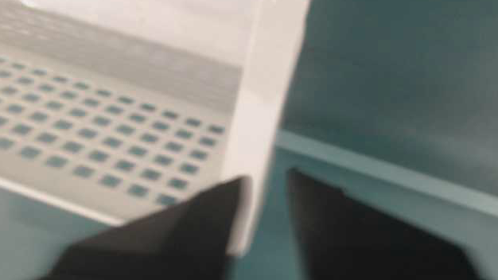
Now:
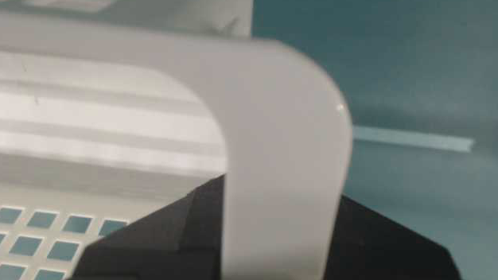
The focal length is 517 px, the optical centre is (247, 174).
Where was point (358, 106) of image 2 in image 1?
[401, 144]
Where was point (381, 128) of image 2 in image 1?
[429, 181]
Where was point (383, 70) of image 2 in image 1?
[445, 101]
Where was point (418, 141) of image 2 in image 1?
[480, 209]
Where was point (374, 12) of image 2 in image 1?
[447, 14]
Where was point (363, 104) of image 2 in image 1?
[408, 143]
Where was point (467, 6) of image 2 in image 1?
out of view
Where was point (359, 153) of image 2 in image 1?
[392, 208]
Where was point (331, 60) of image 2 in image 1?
[372, 74]
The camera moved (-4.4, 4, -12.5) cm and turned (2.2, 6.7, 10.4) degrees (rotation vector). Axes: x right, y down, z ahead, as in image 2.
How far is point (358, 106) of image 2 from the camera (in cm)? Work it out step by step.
In image 1: (401, 144)
Lens distortion: small
Corrected for the turn = (401, 144) rotated by (-2.2, -6.7, -10.4) degrees = (331, 143)
Shift in y = 143 - 106 = 37 px
Pixels from centre = 143 - 174 = -31 px
Depth = (focal length * move down - pixels from centre * move ahead) / shift = (517 * 4 - (-31) * (-12.5)) / 37 = (2068 - 387.5) / 37 = 1680.5 / 37 = 45.4 cm
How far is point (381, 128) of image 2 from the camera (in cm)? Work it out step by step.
In image 1: (429, 181)
Lens distortion: small
Corrected for the turn = (429, 181) rotated by (-2.2, -6.7, -10.4) degrees = (364, 174)
Shift in y = 174 - 128 = 46 px
Pixels from centre = 174 - 174 = 0 px
Depth = (focal length * move down - pixels from centre * move ahead) / shift = (517 * 4 - 0 * (-12.5)) / 46 = (2068 - 0) / 46 = 2068 / 46 = 45.0 cm
